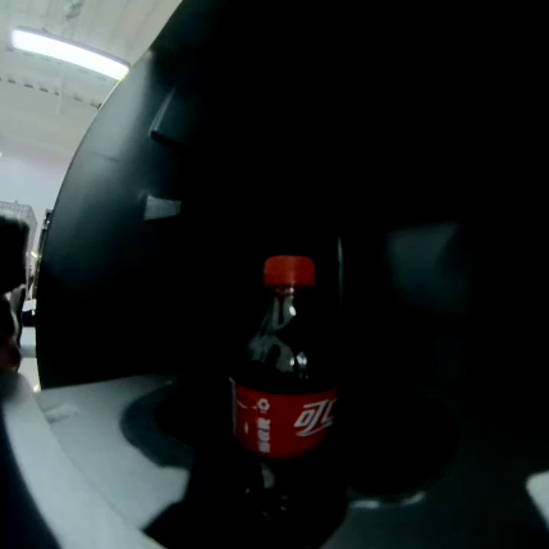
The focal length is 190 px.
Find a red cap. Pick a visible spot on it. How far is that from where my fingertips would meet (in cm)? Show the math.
Where the fingertips would meet: at (272, 359), depth ≈ 10.7 cm
Red cap: at (288, 271), depth ≈ 9.9 cm
Forward = object depth − fingertip depth = 9.9 − 10.7 = -0.8 cm
Right of the fingertips ≈ 0.9 cm
Down from the fingertips ≈ -5.1 cm
Total distance = √(forward² + right² + down²) = √((-0.8)² + 0.9² + (-5.1)²) = 5.2 cm
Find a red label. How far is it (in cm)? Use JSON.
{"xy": [286, 420], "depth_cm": 6.9}
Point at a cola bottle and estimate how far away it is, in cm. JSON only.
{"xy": [286, 378], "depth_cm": 7.2}
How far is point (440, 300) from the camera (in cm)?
20.4
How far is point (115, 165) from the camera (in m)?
0.083
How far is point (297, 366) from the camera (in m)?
0.074
